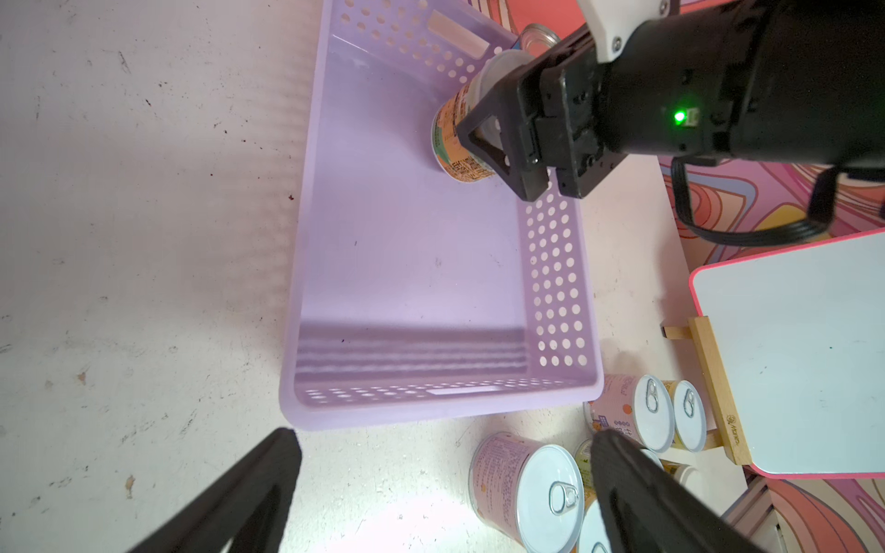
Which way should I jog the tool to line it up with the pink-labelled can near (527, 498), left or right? Relative to the end effector, the pink-labelled can near (527, 498) falls on the right.
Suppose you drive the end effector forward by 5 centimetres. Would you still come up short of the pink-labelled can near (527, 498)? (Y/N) Y
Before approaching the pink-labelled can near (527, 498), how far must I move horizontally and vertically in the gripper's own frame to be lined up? The in-plane displacement from the gripper axis to the pink-labelled can near (527, 498) amounts to 6.2 centimetres to the right and 16.0 centimetres down.
